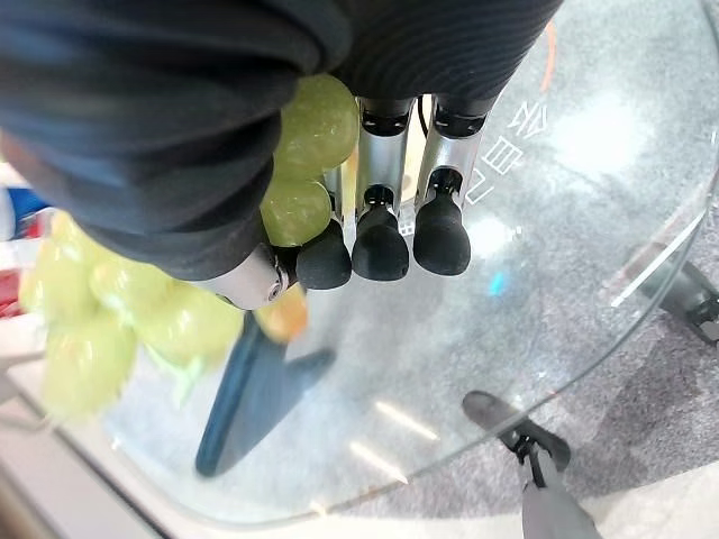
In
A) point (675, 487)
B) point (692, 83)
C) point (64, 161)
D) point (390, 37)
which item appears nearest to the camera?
point (64, 161)

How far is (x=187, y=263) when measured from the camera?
0.233 ft

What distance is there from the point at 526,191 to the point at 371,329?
40.1 centimetres

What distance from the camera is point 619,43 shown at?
520mm

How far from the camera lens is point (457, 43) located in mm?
67

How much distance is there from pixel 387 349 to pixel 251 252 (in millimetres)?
716

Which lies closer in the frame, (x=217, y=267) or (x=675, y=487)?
(x=217, y=267)

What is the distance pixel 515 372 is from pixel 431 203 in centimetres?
66.3

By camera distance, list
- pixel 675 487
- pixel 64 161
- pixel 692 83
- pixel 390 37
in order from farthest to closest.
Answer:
1. pixel 675 487
2. pixel 692 83
3. pixel 390 37
4. pixel 64 161

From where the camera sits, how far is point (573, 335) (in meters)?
0.627

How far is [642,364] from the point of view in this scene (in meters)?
0.595

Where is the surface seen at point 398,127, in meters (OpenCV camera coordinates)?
(0.018, -0.052, 0.113)

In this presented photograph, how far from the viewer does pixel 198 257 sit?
69 millimetres

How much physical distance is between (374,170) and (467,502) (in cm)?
86.0

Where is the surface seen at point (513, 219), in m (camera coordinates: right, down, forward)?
(0.306, -0.122, 0.627)

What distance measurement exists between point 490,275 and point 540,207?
142 millimetres

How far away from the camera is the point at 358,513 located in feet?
2.955

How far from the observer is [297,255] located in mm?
103

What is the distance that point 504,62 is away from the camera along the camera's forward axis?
0.076m

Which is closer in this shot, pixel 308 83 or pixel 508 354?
pixel 308 83

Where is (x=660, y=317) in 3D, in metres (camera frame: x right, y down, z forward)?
(0.520, 0.046, 0.574)

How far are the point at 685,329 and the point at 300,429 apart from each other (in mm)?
818

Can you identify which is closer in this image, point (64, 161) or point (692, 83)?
point (64, 161)
